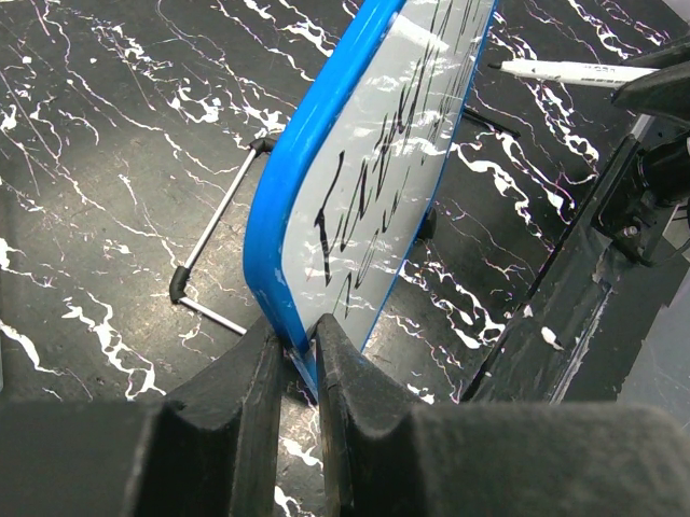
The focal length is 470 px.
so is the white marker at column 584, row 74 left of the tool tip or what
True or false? false
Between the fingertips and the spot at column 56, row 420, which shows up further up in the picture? In the picture, the fingertips appear further up.
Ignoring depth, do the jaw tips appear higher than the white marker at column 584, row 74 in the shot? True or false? False.
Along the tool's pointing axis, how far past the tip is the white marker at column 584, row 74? 0.143 meters or so.
